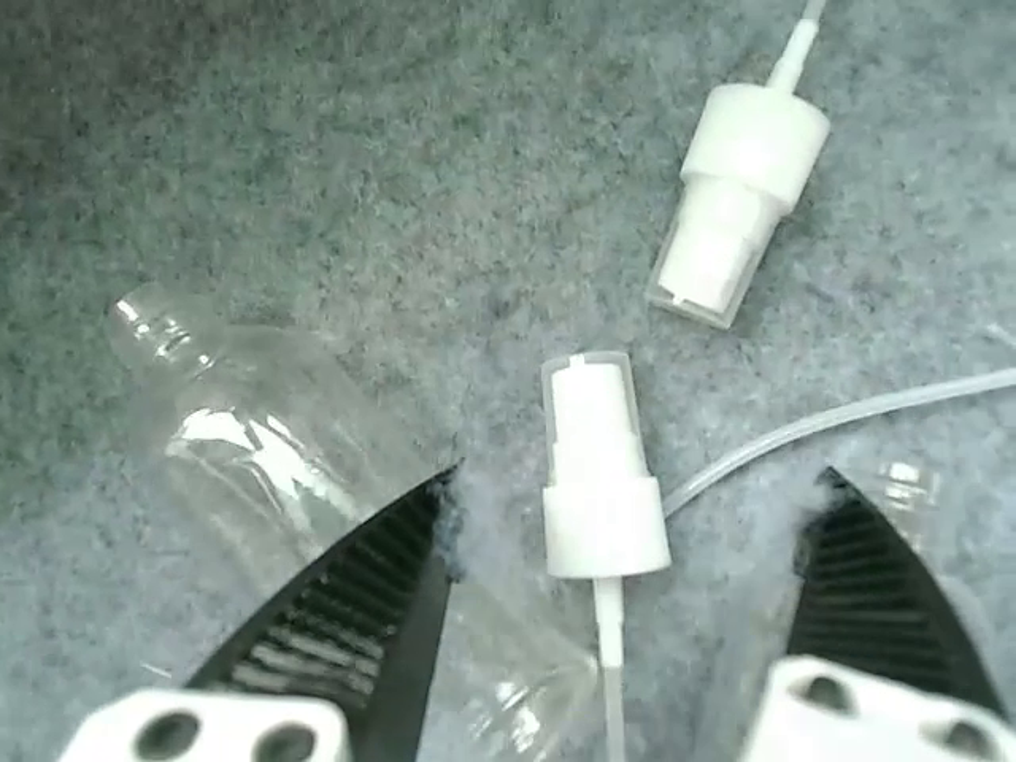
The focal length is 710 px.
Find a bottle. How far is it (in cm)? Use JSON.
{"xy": [283, 456], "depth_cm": 17.0}
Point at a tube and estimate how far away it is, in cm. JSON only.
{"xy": [986, 381], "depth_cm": 14.7}
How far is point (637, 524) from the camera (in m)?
0.136
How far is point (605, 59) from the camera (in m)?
0.163
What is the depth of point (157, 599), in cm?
17.3
